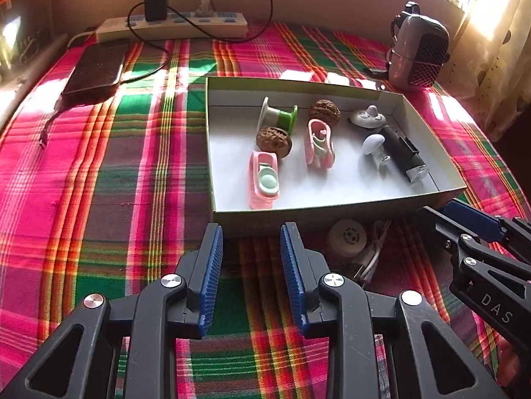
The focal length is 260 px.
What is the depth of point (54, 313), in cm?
11.2
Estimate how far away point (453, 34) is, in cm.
54.2
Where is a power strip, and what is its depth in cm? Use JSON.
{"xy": [223, 24], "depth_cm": 37.4}
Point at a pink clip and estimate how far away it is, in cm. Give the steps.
Pixel: (317, 139)
Edge pixels: (304, 143), (331, 143)
Span in pixels = 331 - 304 = 27 px
Physical span ≈ 2.4 cm
Distance = focal length * physical span / span in pixels = 260 * 2.4 / 27 = 23.1 cm
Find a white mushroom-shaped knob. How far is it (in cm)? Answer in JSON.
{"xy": [373, 146], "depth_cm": 22.9}
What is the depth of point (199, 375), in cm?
10.9
